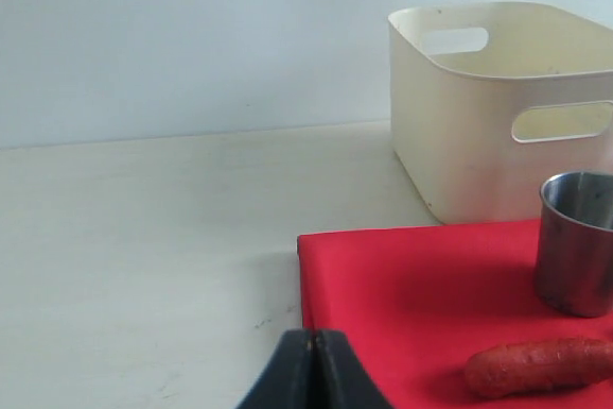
<question>Relative to the gripper, is the cup positioned on the left or the right in this image?
A) left
B) right</question>
<answer>B</answer>
<question>Is the white basket near [524, 108] to the right or left of the gripper in the image?
A) left
B) right</question>
<answer>B</answer>
<question>Should the gripper be moved down or up in the picture so that it moves away from the white basket near [524, 108]?
A) down
B) up</question>
<answer>A</answer>
<question>Tell me whether the white basket near [524, 108] needs to go down or up in the image to reach the cup.
A) up
B) down</question>
<answer>B</answer>
